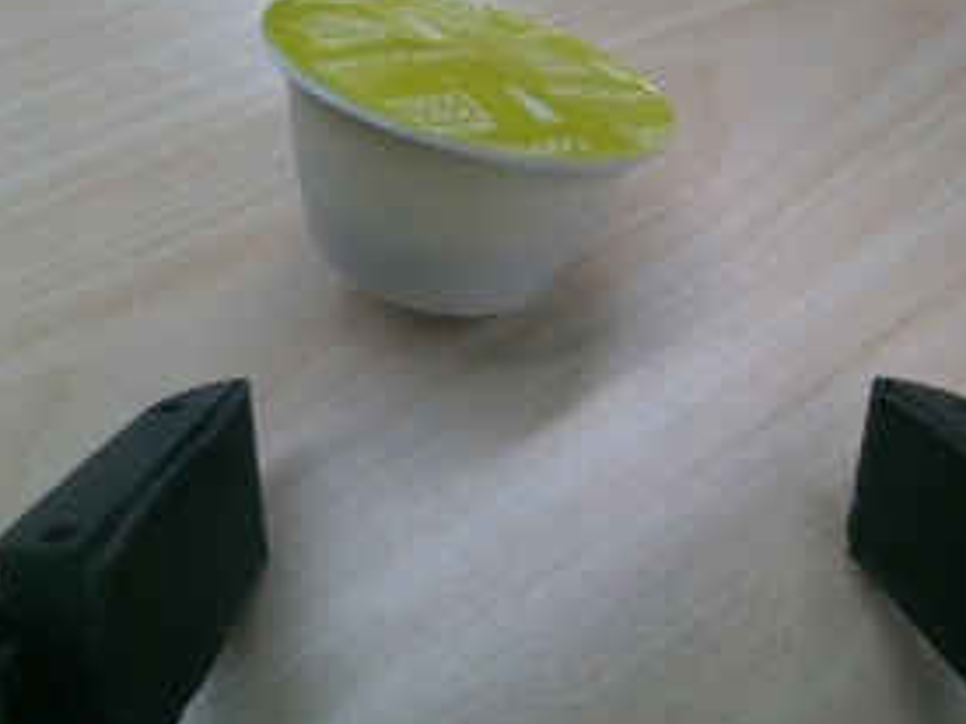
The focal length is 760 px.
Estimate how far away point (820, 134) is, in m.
0.138
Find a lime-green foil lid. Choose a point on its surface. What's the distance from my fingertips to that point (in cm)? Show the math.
Where the fingertips would meet: at (548, 425), depth ≈ 11.4 cm
Lime-green foil lid: at (442, 68), depth ≈ 9.1 cm
Forward = object depth - fingertip depth = 9.1 - 11.4 = -2.3 cm
Right of the fingertips ≈ -1.4 cm
Down from the fingertips ≈ -4.4 cm
Distance = √(forward² + right² + down²) = √((-2.3)² + (-1.4)² + (-4.4)²) = 5.2 cm
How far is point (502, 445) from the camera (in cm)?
10.9
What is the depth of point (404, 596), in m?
0.099
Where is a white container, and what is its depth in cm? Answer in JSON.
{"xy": [453, 176], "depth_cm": 8.5}
